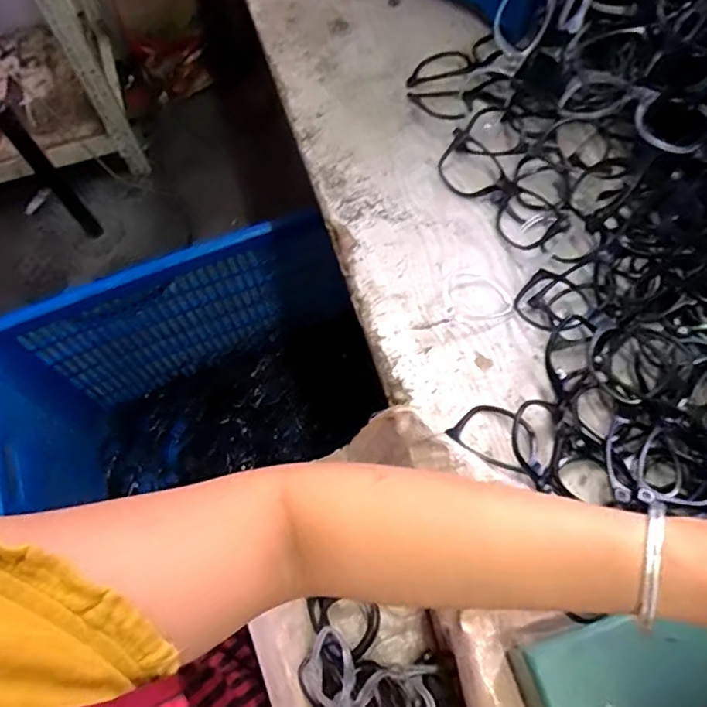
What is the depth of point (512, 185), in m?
0.51
